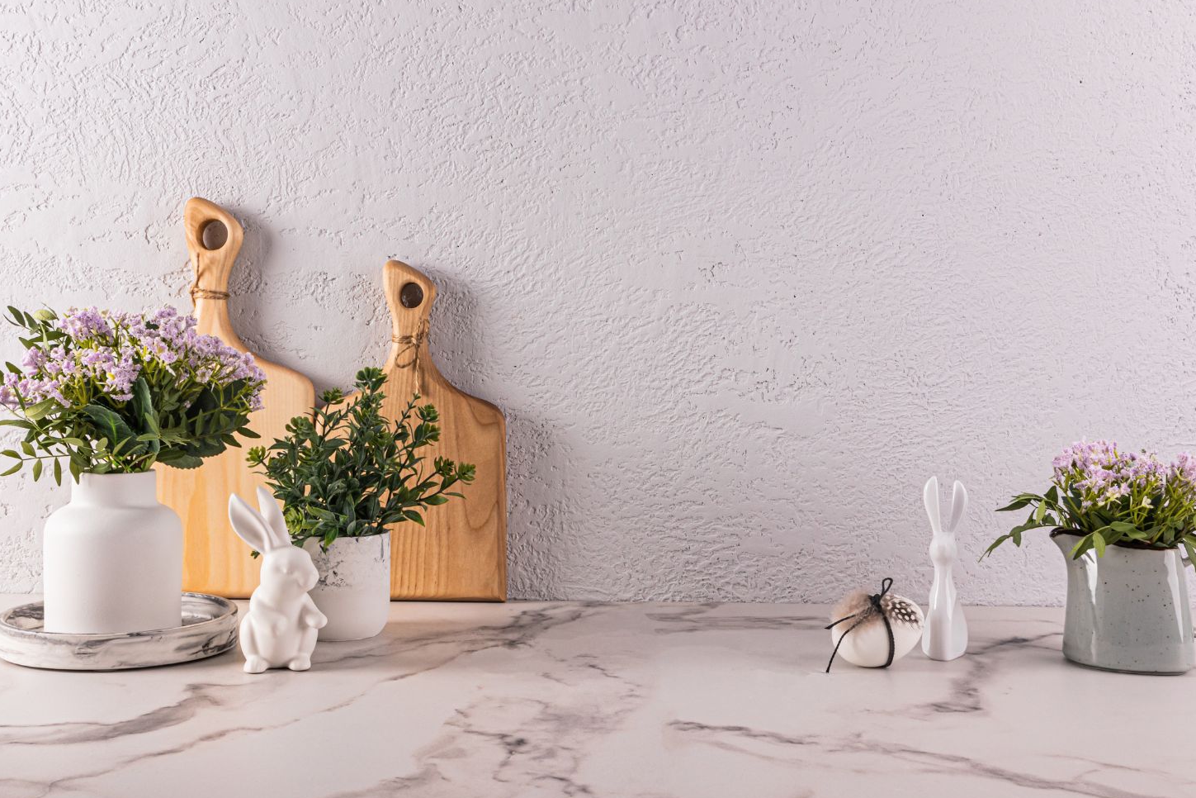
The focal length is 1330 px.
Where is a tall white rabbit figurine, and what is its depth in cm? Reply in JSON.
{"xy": [276, 591], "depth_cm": 95.6}
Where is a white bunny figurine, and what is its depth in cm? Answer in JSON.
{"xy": [943, 590], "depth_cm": 100.9}
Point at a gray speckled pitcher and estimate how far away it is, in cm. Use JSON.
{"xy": [1133, 608], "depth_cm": 97.0}
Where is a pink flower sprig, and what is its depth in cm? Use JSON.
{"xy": [1131, 501], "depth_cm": 97.3}
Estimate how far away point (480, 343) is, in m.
1.184
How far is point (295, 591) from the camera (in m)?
0.960
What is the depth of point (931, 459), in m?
1.154
